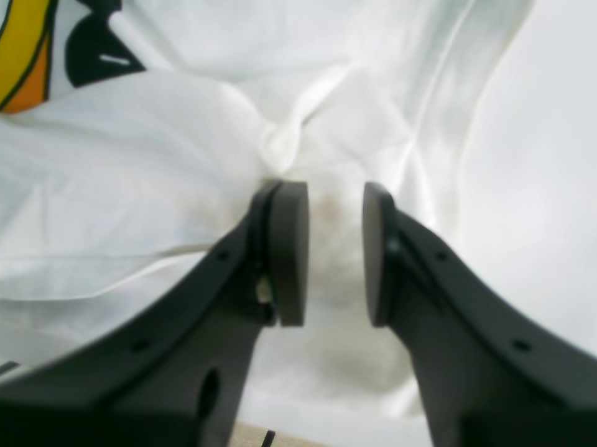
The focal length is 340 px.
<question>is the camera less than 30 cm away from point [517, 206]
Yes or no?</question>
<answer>yes</answer>
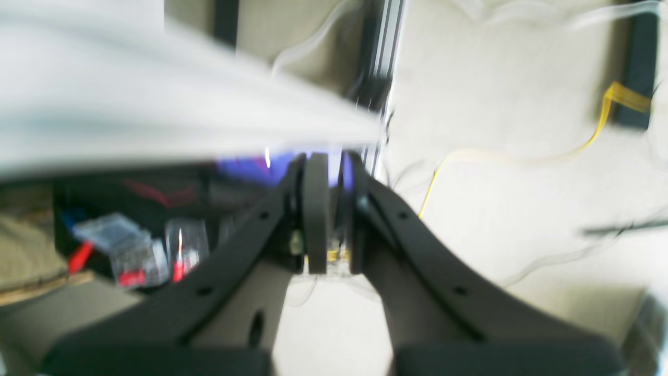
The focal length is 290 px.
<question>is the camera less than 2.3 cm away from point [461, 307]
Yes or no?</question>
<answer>no</answer>
